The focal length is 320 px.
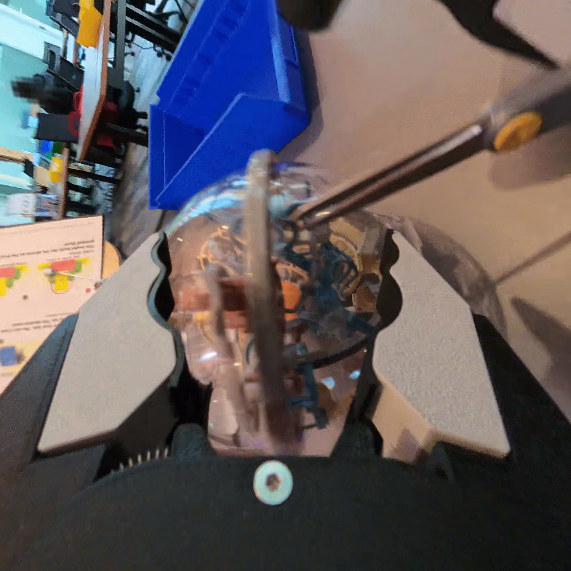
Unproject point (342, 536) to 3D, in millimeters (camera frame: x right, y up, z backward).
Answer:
(8, -34, -47)

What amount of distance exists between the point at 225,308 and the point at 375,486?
92 mm

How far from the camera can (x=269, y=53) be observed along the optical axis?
442 millimetres

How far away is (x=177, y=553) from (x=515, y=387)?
70 mm

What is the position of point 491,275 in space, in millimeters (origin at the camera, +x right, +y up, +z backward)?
(144, 9, -227)

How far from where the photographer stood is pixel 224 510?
0.05m

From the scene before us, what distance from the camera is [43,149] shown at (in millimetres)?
4346

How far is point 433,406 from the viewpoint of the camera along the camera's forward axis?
0.07 meters

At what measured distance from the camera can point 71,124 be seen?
2.37 metres

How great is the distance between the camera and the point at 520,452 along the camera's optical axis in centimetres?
6.0

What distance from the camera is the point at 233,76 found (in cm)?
49.3

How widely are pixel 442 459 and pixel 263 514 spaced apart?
3.3cm

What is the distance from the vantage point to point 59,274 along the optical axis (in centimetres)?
41.3

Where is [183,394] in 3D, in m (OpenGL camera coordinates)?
(-0.025, -0.026, -0.078)

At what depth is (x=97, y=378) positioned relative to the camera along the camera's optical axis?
70 millimetres

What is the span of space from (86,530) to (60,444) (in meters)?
0.02
